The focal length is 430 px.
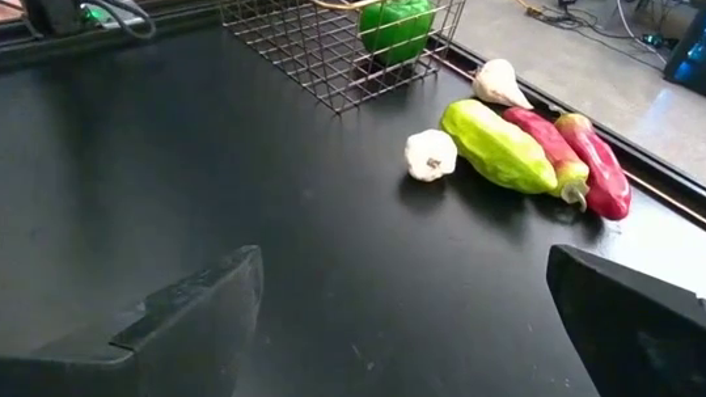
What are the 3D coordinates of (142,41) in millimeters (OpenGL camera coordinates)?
(-254, 190, -519)

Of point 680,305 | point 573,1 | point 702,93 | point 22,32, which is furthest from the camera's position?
point 573,1

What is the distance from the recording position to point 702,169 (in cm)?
180.0

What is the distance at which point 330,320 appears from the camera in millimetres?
284

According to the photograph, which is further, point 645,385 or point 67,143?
point 67,143

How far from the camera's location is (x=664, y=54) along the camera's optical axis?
2581 mm

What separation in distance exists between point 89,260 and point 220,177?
0.11 metres

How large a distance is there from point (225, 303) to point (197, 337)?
11 millimetres

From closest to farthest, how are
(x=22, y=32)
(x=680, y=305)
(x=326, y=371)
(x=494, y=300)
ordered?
(x=680, y=305) → (x=326, y=371) → (x=494, y=300) → (x=22, y=32)

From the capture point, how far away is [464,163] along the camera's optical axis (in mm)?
403

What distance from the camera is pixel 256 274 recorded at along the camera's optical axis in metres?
0.10

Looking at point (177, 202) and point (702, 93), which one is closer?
point (177, 202)

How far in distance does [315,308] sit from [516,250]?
0.543 feet

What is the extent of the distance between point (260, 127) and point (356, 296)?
0.675 feet

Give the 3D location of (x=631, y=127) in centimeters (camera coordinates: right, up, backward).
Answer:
(135.4, 34.3, -198.2)

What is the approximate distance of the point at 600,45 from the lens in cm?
260.6

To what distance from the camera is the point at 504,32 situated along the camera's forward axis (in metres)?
2.62

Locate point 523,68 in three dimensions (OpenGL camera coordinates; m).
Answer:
(0.947, 0.720, -2.301)

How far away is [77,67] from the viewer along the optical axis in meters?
0.47

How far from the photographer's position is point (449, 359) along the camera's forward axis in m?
0.27

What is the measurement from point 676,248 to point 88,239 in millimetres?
467

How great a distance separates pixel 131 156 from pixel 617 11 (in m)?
3.35

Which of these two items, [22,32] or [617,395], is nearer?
[617,395]
